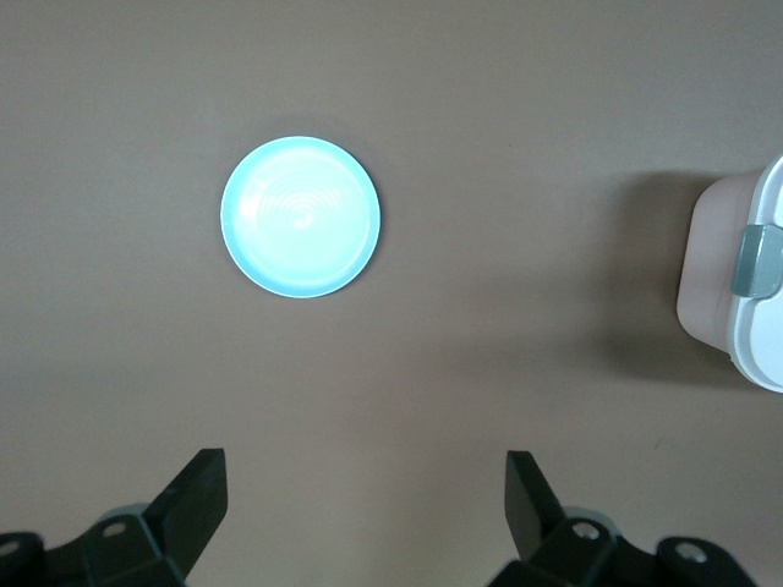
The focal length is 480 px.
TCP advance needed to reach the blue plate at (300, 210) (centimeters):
41.2
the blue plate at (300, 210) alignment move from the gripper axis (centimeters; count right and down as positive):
[-10.3, -13.1]
